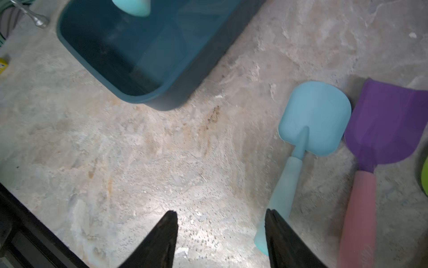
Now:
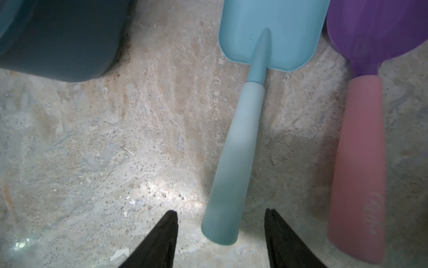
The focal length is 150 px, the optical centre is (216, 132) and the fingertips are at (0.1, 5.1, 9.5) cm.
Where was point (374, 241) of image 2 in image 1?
out of view
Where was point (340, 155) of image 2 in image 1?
[347, 216]
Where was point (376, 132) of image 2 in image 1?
[370, 208]
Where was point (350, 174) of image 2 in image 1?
[353, 230]
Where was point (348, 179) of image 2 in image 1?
[351, 233]
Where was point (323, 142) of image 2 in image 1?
[337, 206]
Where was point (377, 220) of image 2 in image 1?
[368, 263]
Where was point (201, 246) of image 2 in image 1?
[243, 260]
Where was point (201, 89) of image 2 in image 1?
[260, 151]
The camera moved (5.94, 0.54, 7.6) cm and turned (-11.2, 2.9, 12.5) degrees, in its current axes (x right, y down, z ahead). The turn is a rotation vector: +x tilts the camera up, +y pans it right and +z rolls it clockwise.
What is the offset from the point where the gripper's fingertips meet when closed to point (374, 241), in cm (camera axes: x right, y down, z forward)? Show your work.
In image 1: out of view, so can't triangulate
Depth ≈ 7.9 cm
Right of the camera ≈ 8.3 cm
Down from the camera ≈ 5.3 cm
From the fingertips = (right, down, depth) − fingertips = (8.3, 5.3, 7.9) − (0.1, 5.1, 9.5) = (8.2, 0.2, -1.6) cm
If I closed now, would that point be between the fingertips? no
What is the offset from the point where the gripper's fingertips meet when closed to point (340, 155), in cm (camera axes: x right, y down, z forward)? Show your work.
In image 1: (347, 216)
Lens distortion: small
With the camera's turn undone = (347, 216) rotated by (11.2, -2.9, -12.5) degrees = (337, 153)
Disparity in x = 337 − 340 = -3 px, too small to triangulate
Depth ≈ 9.8 cm
Right of the camera = (x − centre x) × depth ÷ focal length = (340 − 216) × 9.8 ÷ 150 = 8.1 cm
Down from the camera = (y − centre y) × depth ÷ focal length = (155 − 132) × 9.8 ÷ 150 = 1.5 cm
From the fingertips = (right, down, depth) − fingertips = (8.1, 1.5, 9.8) − (0.1, 5.1, 9.5) = (8.0, -3.6, 0.3) cm
If I closed now, would that point be between the fingertips? no
